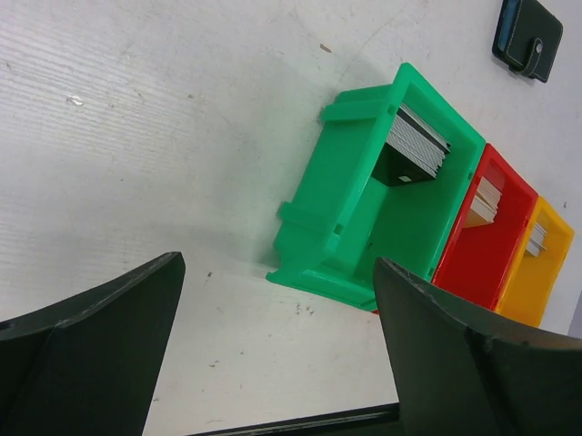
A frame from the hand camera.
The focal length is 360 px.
If you push the black wallet sideways from its left side, as seen from the camera, does it move toward the gripper or away from the gripper?
=> away from the gripper
Which way should the black wallet slide to get closer to the centre of the photo, right or left?
=> left
If I poke the red box located at <477, 254> on its right side, will it slide toward the centre of the photo?
=> yes
Assuming x increases rightward, does the red box located at <477, 254> have a smaller x-coordinate than the image's centre pixel?
=> no
